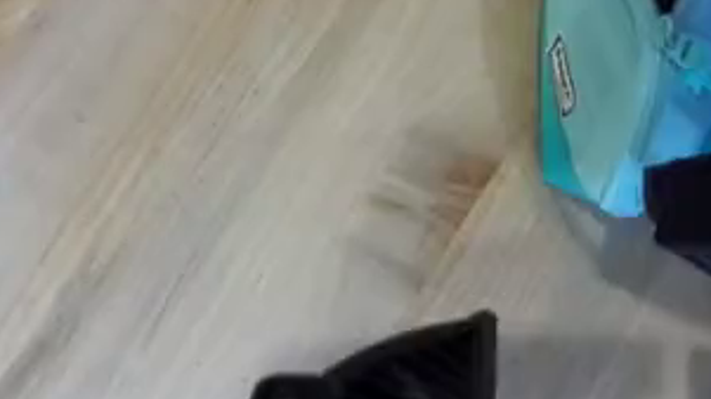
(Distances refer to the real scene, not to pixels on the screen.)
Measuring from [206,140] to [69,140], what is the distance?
0.210 ft

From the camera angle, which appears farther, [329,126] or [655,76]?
[329,126]

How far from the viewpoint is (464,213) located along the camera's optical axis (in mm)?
404

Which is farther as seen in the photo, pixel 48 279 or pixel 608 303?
pixel 48 279

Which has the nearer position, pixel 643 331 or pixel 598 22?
pixel 598 22

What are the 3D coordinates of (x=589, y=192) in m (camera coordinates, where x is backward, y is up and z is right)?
(-0.365, 0.004, 0.101)

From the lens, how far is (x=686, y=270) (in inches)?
15.08

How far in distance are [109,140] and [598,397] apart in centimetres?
25.9

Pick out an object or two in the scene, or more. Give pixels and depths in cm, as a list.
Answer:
- bag (605,60): 34.3 cm

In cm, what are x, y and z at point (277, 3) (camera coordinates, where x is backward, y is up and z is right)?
(-44.2, 9.4, -3.5)

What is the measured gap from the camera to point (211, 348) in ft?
1.329

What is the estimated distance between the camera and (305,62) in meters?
0.432

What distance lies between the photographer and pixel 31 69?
450 millimetres

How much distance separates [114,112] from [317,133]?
0.097m

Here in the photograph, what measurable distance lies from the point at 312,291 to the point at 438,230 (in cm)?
6.5

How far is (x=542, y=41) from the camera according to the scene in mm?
416

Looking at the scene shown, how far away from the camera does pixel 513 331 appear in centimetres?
38.7

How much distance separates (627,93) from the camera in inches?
12.98
